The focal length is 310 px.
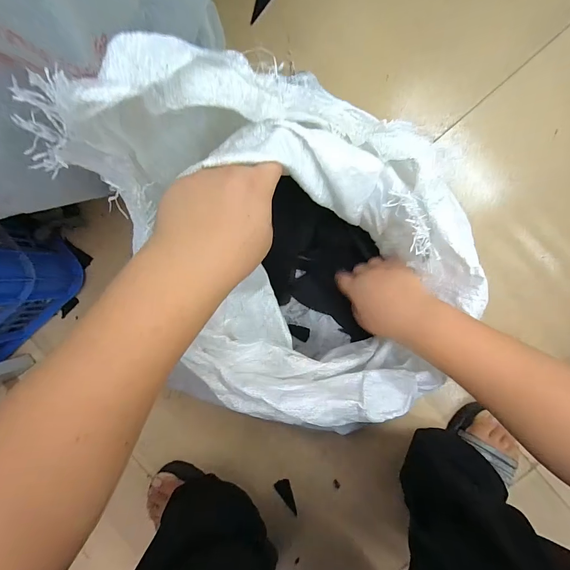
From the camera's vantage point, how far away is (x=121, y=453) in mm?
180

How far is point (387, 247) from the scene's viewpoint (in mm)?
370

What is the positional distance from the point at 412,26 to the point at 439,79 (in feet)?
0.315

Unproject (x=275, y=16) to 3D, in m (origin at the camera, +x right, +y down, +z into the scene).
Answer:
(-0.014, -0.428, 0.493)

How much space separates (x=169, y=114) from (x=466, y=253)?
0.963 feet

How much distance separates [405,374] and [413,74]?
463 millimetres

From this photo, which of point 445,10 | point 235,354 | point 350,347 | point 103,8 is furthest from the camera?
point 445,10

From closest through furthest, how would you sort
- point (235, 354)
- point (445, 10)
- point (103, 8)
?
1. point (103, 8)
2. point (235, 354)
3. point (445, 10)

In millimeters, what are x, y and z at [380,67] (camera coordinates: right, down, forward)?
(152, -345, 485)

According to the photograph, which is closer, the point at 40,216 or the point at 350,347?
the point at 350,347

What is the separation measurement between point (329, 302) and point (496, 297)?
26.9 centimetres

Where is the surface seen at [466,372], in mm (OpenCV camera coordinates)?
(166, 80, 276)

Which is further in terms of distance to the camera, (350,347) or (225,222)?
(350,347)

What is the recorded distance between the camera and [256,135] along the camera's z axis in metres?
0.254

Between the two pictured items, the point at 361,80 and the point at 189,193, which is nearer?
the point at 189,193

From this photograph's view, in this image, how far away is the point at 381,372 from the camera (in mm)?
345

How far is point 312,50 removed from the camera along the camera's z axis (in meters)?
0.486

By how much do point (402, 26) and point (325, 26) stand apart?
0.122 metres

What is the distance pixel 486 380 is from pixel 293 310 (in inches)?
11.40

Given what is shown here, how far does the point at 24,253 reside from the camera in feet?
1.426

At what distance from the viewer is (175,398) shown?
20.54 inches

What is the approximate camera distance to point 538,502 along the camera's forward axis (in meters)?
0.396

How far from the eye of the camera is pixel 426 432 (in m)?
0.500
